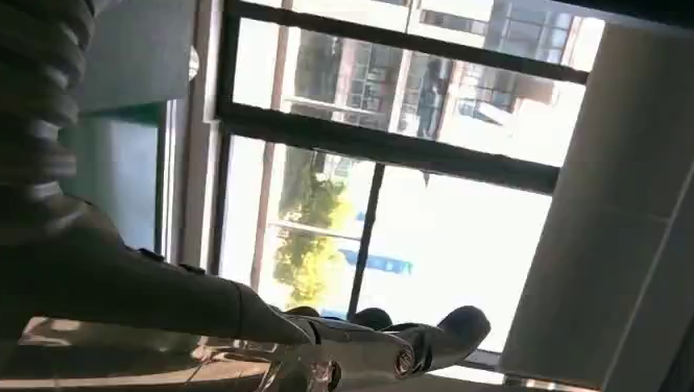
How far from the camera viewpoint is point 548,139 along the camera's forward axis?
2628mm

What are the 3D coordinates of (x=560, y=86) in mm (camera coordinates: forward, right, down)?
(2535, 1243, -640)

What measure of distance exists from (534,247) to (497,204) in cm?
38.0

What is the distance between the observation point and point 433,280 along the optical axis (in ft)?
9.68

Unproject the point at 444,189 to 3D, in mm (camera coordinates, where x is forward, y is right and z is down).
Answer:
(2772, 606, -42)

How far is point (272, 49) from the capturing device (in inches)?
105.01

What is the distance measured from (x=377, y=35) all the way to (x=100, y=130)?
2.19m

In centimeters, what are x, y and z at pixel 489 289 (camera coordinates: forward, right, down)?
(291.8, 94.7, 61.7)

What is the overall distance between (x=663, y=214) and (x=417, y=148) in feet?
4.83

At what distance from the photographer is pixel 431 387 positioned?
9.746ft

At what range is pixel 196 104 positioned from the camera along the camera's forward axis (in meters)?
2.46

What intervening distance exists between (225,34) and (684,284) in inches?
121.02

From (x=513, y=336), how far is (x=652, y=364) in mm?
923

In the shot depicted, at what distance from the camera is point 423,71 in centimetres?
262.0

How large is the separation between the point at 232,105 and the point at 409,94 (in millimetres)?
1054

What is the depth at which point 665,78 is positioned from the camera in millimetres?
2275

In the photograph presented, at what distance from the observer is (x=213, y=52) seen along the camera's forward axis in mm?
2455

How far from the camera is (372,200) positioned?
2.82 meters
